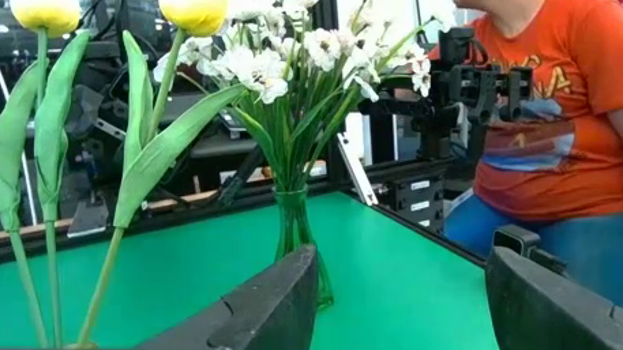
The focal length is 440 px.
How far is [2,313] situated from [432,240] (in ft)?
1.701

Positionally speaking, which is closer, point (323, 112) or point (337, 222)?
point (323, 112)

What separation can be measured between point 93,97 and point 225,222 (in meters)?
0.269

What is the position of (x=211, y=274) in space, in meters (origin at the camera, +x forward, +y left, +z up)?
(0.570, 0.123, -0.125)

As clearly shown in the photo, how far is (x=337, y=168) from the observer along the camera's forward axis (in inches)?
32.32

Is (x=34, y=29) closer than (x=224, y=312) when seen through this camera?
No

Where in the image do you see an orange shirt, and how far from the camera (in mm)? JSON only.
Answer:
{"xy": [566, 86], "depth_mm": 709}

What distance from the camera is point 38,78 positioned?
0.938 feet

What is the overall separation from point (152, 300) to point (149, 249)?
0.144 meters

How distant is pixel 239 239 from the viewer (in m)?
0.668

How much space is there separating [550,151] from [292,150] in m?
0.568

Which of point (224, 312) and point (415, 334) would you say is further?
point (415, 334)

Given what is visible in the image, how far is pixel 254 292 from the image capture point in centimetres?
7.9

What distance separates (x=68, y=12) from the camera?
29.6cm

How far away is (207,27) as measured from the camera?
0.268m

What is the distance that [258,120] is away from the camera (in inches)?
15.49

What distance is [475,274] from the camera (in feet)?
1.614

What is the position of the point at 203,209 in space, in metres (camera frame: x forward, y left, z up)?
(0.773, 0.179, -0.058)
